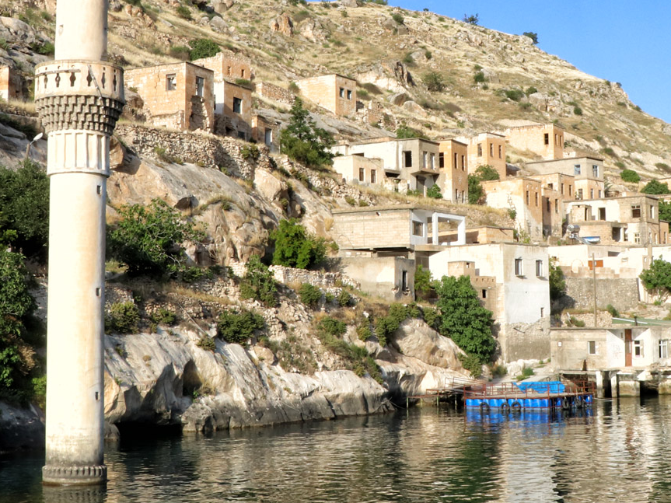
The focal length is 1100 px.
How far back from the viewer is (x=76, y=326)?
30.1 metres

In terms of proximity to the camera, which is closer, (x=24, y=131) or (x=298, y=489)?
(x=298, y=489)

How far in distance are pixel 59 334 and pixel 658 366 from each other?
52.1m

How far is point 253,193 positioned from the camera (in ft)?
234

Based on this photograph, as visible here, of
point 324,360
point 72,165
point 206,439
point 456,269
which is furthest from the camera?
point 456,269

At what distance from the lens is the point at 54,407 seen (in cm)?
3051

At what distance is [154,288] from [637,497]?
96.8ft

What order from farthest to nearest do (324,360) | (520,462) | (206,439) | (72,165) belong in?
1. (324,360)
2. (206,439)
3. (520,462)
4. (72,165)

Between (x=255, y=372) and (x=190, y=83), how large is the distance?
87.1 feet

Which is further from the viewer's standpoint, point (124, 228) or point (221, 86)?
point (221, 86)

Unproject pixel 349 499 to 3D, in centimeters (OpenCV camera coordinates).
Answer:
(41, 693, 3156)

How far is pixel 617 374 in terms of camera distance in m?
72.2

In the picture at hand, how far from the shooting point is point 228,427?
169 ft

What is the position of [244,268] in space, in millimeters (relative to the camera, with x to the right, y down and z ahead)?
(-5068, 917, 62231)

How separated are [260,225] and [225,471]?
30097 millimetres

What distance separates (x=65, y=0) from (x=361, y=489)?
16.7 m

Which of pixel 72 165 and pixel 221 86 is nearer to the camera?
pixel 72 165

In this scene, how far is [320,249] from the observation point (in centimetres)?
6803

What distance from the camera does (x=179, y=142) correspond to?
68892 millimetres

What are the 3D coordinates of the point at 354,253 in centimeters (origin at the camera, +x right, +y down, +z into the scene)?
(120, 6, 6978)

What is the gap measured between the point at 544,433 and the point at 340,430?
9.43m

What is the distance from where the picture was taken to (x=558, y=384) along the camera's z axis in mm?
65037

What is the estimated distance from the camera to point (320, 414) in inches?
2245
